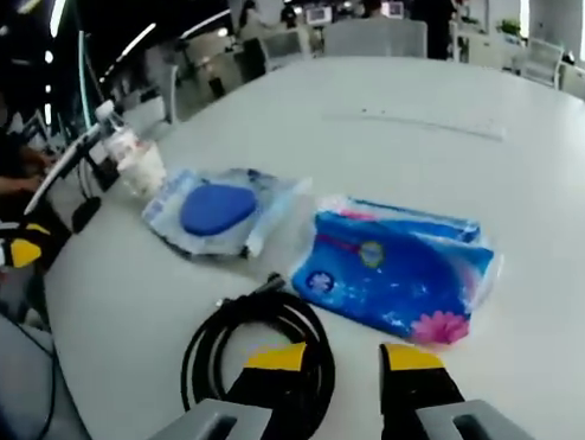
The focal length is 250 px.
From the camera, how far is the tissue pack at (402, 269)?
about 157 millimeters
Answer this for the image: point (334, 178) closer to the camera than point (147, 113)? (Y/N)
Y
Compare the bag at (222, 208) with point (166, 90): which one is closer to the camera?
the bag at (222, 208)
I want to know how far point (218, 211) is from the camera.
about 261 millimeters
How far off is point (178, 316) from whoever took this picture?
about 194 millimeters
